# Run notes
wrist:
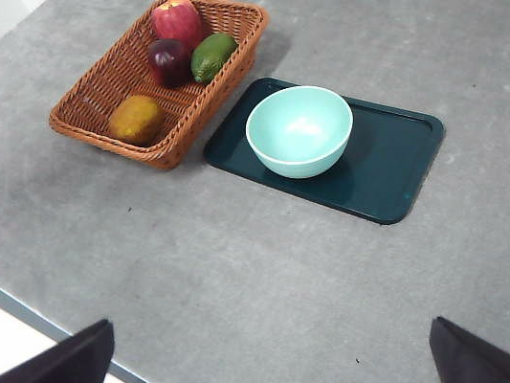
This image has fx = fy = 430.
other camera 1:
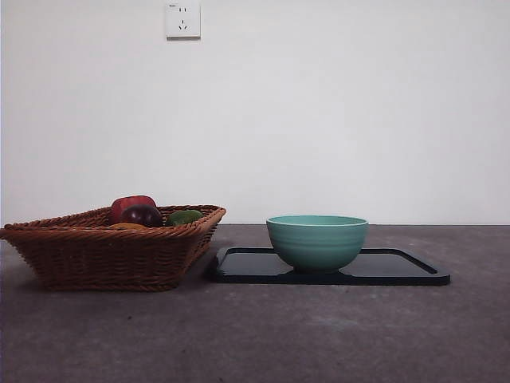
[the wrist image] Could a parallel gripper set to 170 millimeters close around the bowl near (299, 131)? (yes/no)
yes
